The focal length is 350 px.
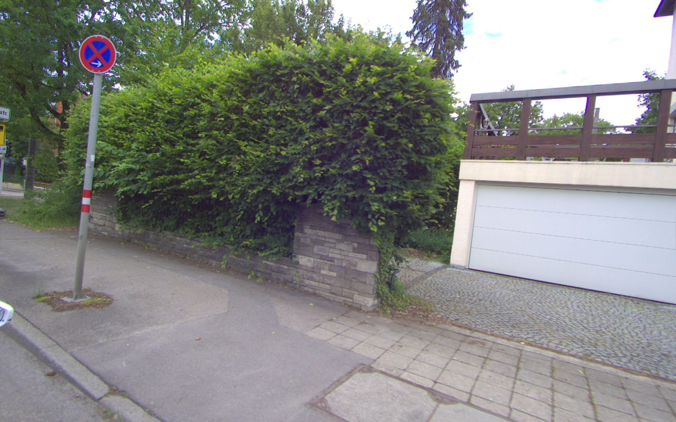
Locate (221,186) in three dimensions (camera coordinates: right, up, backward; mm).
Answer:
(-1968, 542, -5778)

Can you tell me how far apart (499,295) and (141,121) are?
7.99m

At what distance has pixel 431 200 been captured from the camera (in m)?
5.06

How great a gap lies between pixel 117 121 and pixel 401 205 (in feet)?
19.7

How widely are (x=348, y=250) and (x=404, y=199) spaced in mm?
1217

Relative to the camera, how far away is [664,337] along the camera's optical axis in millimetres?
5397

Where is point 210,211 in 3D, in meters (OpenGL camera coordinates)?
(-2.81, 0.20, -7.55)

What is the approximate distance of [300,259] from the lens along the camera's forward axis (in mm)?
5711

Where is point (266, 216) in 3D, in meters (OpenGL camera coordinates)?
(-1.32, 0.06, -6.27)

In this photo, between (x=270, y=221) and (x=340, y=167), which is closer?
(x=340, y=167)

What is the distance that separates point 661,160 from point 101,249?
1246 centimetres

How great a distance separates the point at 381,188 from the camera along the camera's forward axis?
4575 mm

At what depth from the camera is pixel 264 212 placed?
6.25 m

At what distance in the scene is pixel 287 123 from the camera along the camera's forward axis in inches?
193

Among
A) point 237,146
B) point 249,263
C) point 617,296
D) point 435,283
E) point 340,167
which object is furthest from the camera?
point 617,296

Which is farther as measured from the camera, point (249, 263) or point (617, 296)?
point (617, 296)

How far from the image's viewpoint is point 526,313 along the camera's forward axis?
6083 millimetres

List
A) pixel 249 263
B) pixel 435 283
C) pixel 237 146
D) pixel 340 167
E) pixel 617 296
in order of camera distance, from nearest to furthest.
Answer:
pixel 340 167, pixel 237 146, pixel 249 263, pixel 435 283, pixel 617 296

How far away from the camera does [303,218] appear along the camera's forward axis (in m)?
5.71

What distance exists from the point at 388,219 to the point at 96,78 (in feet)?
13.0

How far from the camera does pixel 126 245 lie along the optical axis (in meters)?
7.99

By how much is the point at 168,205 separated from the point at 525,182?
357 inches

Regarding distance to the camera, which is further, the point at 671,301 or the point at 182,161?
the point at 671,301
